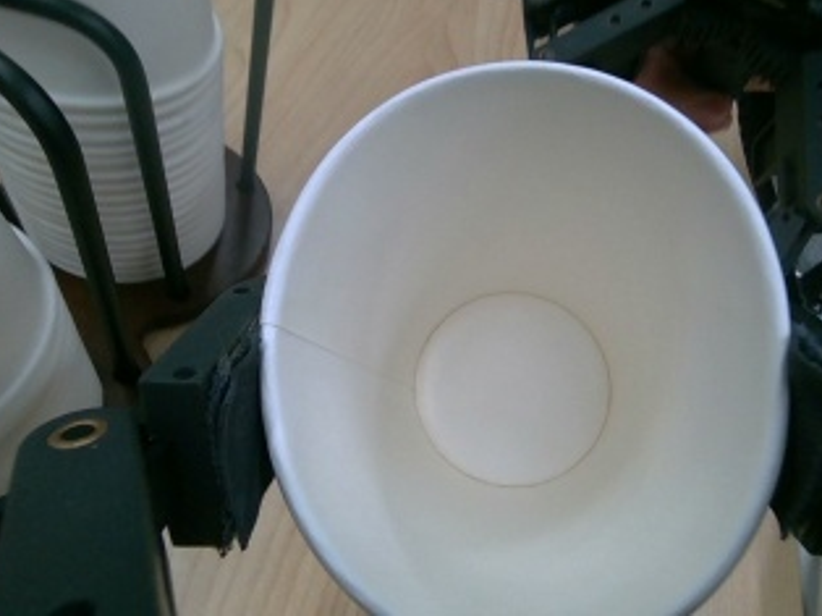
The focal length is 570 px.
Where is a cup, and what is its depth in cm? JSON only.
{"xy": [522, 250], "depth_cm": 11.6}
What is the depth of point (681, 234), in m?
0.090
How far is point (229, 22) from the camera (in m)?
0.345
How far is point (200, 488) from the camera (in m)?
0.071
